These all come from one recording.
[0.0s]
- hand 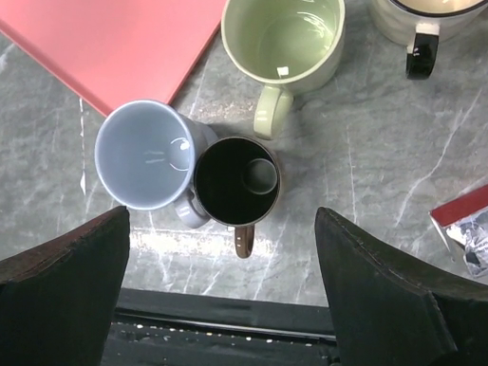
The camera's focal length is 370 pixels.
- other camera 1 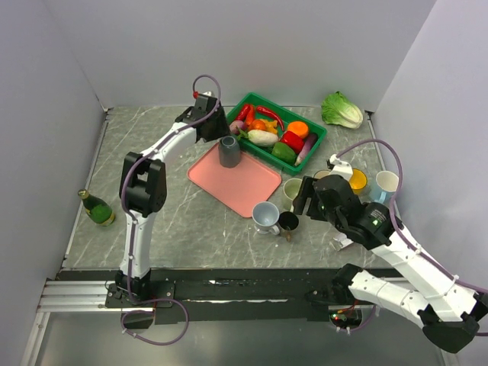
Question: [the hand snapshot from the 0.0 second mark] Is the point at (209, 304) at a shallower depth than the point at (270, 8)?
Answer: no

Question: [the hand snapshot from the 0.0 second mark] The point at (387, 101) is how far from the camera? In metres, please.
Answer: 0.324 metres

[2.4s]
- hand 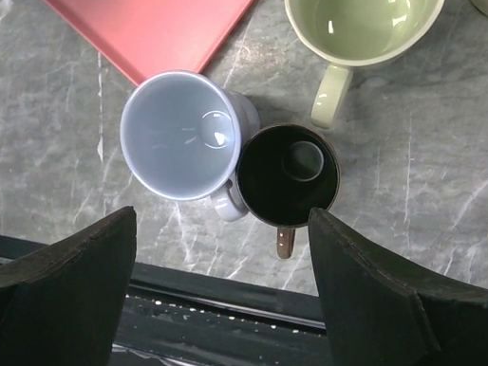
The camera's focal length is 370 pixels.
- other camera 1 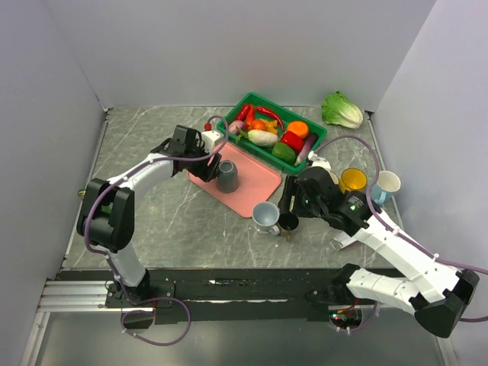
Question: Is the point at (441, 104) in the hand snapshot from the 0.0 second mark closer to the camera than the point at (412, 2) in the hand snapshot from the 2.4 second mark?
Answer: no

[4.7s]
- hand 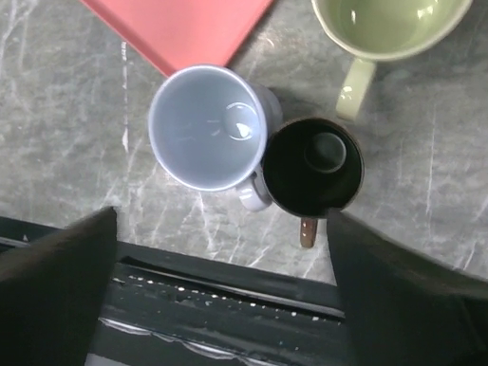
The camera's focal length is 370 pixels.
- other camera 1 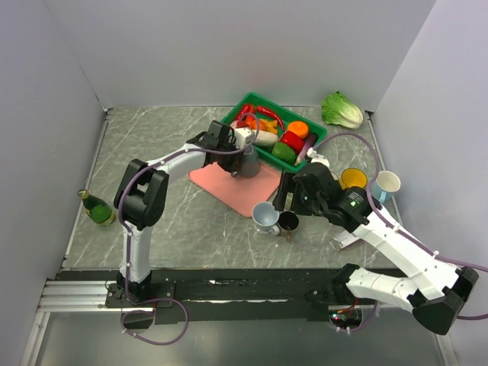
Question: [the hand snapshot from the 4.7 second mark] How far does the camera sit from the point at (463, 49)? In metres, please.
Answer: 0.273 metres

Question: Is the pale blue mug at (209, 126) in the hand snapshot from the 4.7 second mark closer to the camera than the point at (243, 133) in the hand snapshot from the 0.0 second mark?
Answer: yes

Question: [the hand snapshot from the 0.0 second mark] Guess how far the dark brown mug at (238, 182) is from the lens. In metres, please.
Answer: 0.351 metres

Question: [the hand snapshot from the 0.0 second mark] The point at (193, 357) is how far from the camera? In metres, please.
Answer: 0.390 metres

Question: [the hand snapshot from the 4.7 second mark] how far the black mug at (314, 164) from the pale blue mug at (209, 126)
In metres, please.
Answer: 0.094 metres

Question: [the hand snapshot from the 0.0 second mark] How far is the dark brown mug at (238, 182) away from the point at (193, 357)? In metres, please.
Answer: 0.191 metres

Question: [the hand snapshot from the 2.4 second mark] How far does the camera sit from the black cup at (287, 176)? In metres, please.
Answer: 0.315 metres

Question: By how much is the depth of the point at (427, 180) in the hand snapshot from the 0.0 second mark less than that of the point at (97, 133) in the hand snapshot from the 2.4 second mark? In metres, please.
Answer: 0.050 metres

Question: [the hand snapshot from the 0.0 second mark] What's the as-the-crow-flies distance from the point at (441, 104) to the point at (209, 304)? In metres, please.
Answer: 0.286 metres

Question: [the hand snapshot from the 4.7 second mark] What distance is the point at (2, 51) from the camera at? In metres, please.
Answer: 0.411 metres

